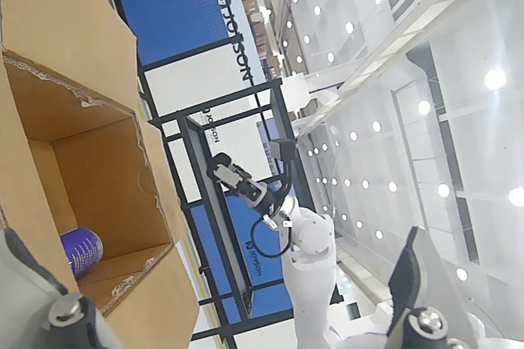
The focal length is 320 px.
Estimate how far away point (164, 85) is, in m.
3.199
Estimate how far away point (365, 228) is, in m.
6.527
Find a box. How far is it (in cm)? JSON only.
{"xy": [39, 116], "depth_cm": 39.8}
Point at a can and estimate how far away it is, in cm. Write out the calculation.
Pixel: (83, 247)
Edge pixels: (76, 228), (90, 267)
Size in the image = sqrt((90 - 76)**2 + (267 - 228)**2) = 41 px
Actual size ~ 5.9 cm
Depth = focal length * actual size / size in the image = 320 * 5.9 / 41 = 46.0 cm
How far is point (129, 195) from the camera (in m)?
0.546
